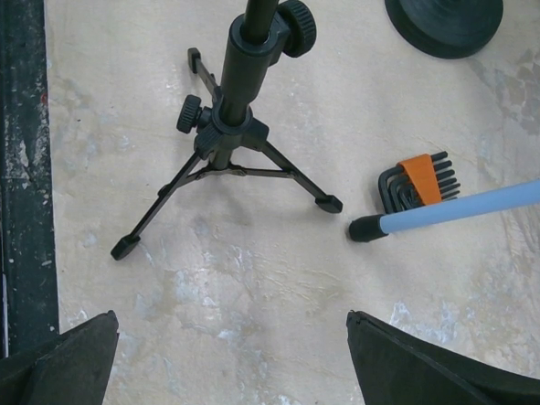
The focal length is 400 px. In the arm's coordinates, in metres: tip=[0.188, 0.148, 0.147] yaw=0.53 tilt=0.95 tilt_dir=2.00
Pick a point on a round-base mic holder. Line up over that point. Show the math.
Round-base mic holder: at (448, 27)
Going straight down, the gripper lands at: (205, 316)
Error right in the image ≈ 0.208 m
Error up in the image ≈ 0.243 m
Image right, in the arm's axes = (cos(yaw), sin(yaw)) = (cos(0.53), sin(0.53)) = (0.863, 0.506)
Image up, in the arm's axes = (-sin(yaw), cos(yaw)) = (-0.506, 0.863)
Move = error right · image right + error up · image up = 0.208 · (0.863, 0.506) + 0.243 · (-0.506, 0.863) = (0.057, 0.315) m
Target = tip + move = (0.188, 0.148) + (0.057, 0.315) = (0.245, 0.463) m
Length of the move = √(0.057² + 0.315²) = 0.320 m
Lined up before moving (within 0.02 m)? 0.320 ≥ 0.02, so no
